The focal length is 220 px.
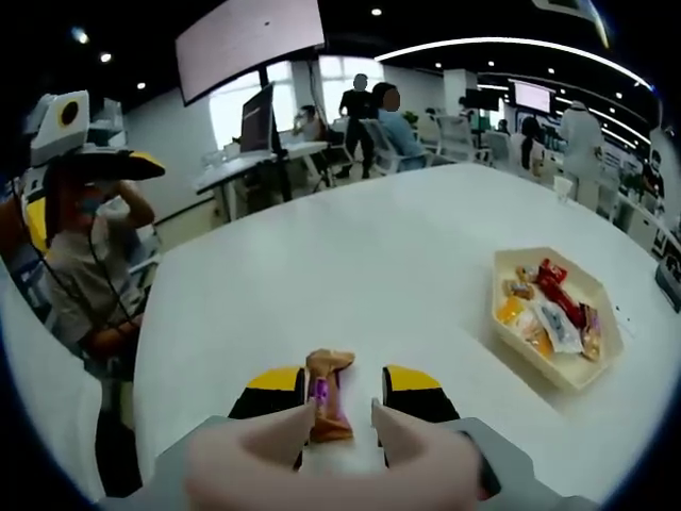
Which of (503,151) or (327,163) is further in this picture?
(327,163)

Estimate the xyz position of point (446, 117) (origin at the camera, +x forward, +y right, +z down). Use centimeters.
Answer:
(185.2, 108.4, -155.3)

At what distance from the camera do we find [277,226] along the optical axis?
0.43 meters

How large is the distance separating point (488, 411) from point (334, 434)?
0.399 feet

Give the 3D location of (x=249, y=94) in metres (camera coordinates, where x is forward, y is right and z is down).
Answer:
(2.984, -1.737, -3.096)

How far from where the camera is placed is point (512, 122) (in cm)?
337.4

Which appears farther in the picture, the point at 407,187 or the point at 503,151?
the point at 503,151

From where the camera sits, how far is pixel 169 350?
0.644 feet

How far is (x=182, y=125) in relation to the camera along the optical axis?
8.669ft

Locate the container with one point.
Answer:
[553,366]

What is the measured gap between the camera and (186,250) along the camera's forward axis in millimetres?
405

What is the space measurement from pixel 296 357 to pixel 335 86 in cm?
522.1

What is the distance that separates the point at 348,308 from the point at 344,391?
0.09 meters

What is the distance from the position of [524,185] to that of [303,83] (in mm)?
4607

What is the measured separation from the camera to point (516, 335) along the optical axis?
0.14 meters

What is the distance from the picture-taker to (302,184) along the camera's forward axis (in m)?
2.36

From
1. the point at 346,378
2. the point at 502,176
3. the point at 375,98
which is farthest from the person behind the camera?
the point at 375,98

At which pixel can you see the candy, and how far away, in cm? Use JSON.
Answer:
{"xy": [328, 399], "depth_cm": 13.8}

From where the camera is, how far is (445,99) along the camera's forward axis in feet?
14.58
